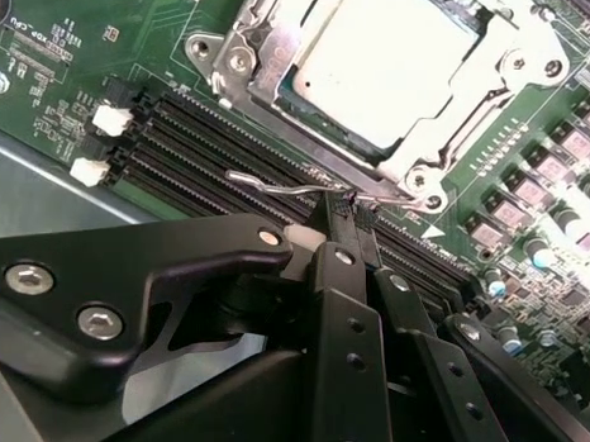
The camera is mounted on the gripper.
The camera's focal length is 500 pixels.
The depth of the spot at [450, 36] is 0.146m.
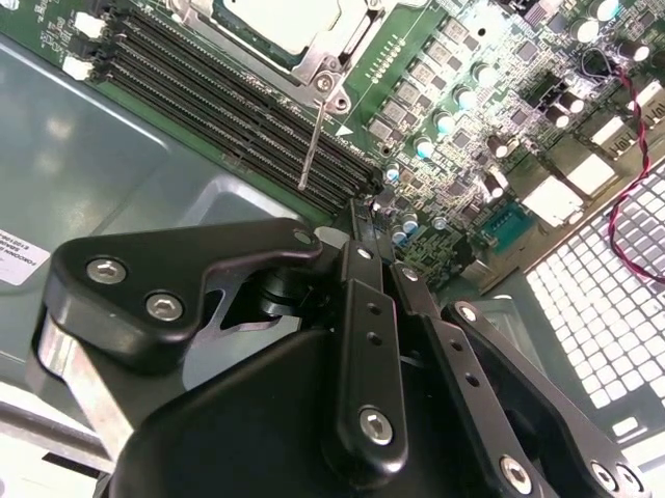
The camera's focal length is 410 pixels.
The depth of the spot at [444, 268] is 0.245m.
